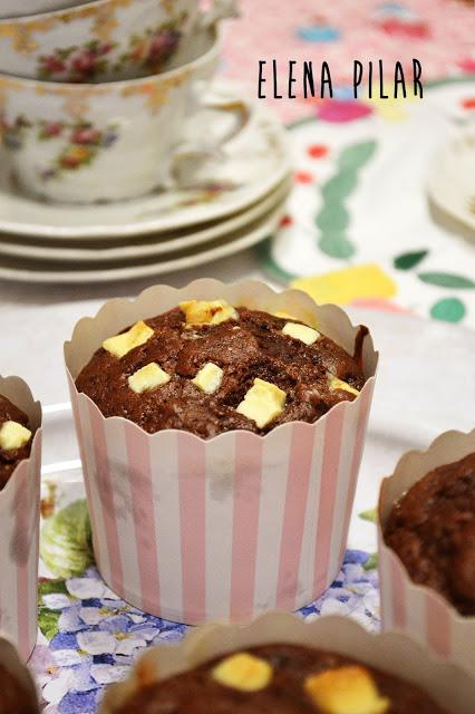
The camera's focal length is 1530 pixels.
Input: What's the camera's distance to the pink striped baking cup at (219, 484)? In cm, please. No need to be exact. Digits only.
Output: 33
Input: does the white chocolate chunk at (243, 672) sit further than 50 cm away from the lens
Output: nope
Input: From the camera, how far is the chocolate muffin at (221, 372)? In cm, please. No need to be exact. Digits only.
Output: 34
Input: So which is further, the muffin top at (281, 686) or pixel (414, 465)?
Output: pixel (414, 465)
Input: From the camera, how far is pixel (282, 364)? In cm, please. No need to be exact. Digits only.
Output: 35
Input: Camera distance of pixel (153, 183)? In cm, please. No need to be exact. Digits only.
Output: 45
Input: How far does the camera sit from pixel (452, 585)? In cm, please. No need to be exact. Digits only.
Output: 30
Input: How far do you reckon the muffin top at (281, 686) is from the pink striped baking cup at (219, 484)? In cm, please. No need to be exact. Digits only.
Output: 7
